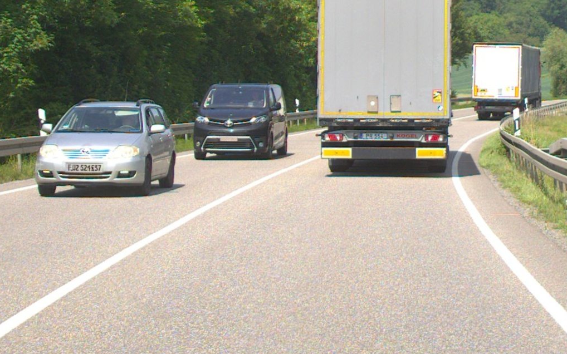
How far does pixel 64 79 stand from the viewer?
60248 millimetres

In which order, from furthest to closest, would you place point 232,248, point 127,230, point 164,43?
point 164,43 > point 127,230 > point 232,248

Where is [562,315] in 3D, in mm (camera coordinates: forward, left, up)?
(13566, -1984, -983)

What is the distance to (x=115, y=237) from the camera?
69.3ft

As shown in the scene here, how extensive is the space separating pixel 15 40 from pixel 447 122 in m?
20.9

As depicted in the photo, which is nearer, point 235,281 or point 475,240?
point 235,281

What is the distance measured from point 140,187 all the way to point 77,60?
30431 mm

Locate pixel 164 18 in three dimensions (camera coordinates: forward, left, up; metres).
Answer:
(64.44, 4.03, 5.31)

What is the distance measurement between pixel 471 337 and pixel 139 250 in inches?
294

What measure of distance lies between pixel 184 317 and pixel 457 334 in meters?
2.01

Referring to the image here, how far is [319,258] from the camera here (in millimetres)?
18516

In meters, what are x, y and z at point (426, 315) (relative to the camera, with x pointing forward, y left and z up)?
(13.64, -1.03, -0.98)

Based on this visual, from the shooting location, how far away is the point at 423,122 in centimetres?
3548

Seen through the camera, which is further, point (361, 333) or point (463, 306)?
point (463, 306)

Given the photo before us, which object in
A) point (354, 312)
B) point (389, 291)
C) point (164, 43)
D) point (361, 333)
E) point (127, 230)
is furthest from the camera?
point (164, 43)

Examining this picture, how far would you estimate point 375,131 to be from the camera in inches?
1511

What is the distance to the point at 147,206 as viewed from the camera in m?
27.2

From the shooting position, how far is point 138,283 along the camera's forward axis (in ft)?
52.1

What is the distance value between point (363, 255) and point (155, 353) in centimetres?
747

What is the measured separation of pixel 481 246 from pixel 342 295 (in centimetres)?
529

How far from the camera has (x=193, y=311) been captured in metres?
13.9

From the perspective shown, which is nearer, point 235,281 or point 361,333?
point 361,333

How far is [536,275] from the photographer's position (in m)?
16.8
